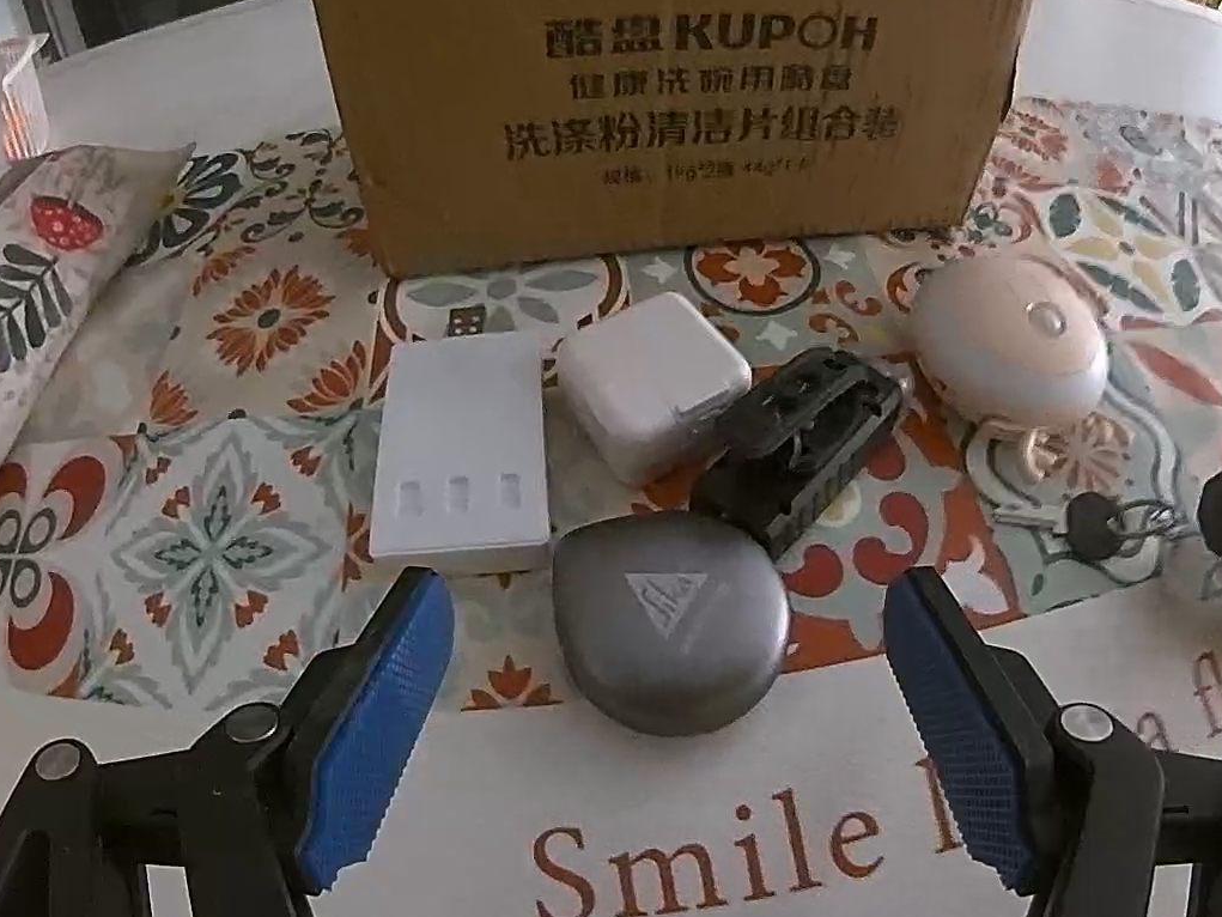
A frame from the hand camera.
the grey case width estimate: 5.1 centimetres
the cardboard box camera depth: 19.2 centimetres
